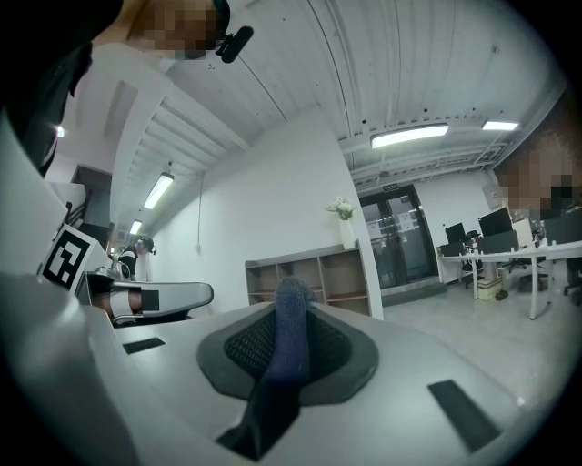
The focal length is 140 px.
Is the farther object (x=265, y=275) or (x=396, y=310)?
(x=396, y=310)

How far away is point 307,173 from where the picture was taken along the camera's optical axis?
1.10 metres

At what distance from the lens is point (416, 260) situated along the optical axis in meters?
2.54

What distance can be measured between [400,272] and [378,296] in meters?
2.82

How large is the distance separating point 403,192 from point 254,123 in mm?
3649

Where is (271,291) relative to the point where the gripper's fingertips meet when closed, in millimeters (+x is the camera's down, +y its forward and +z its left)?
(377, 856, 146)

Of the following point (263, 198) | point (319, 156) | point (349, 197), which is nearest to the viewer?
point (349, 197)

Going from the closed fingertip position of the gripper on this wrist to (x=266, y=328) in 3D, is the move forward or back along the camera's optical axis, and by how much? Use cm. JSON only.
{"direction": "back", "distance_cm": 2.4}

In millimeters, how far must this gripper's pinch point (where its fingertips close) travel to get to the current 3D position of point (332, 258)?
850

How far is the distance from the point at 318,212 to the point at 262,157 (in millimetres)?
926

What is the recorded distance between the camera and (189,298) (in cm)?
11.4

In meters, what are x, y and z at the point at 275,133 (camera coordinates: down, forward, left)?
(-1.149, 1.363, 0.185)

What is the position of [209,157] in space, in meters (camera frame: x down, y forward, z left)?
(-1.128, 1.689, 1.215)

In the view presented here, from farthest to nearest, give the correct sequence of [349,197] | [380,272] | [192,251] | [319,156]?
[380,272]
[192,251]
[319,156]
[349,197]

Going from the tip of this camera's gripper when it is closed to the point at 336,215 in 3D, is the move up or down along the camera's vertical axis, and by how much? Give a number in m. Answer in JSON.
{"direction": "up", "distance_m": 0.183}

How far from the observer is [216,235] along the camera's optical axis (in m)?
1.48

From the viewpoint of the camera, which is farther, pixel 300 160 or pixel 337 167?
pixel 300 160

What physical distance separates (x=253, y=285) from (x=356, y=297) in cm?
76.7

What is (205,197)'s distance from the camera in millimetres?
1741

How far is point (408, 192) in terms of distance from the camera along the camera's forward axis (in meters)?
2.81

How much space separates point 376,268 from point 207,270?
5.586ft

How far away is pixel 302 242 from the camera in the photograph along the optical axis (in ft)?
3.35

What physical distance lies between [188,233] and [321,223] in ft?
6.50

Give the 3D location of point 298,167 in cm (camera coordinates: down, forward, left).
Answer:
(-59.1, 114.7, -5.9)

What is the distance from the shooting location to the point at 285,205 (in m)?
1.14

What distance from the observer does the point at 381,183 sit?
2.66 meters
